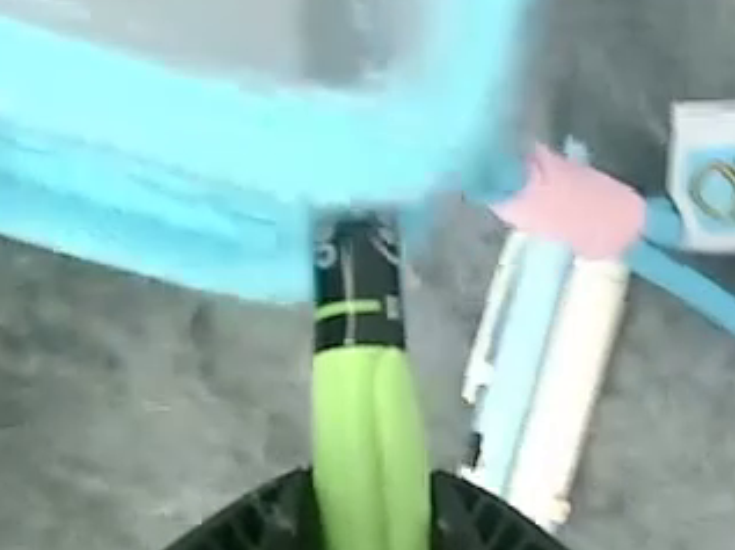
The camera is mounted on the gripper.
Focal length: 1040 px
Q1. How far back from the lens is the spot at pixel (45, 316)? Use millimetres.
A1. 232

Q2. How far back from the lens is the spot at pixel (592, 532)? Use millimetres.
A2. 232

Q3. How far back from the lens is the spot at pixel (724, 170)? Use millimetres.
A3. 212

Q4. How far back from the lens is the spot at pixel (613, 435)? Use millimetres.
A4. 229

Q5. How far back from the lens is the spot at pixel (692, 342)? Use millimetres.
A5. 227

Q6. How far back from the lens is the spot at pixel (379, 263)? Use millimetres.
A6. 134

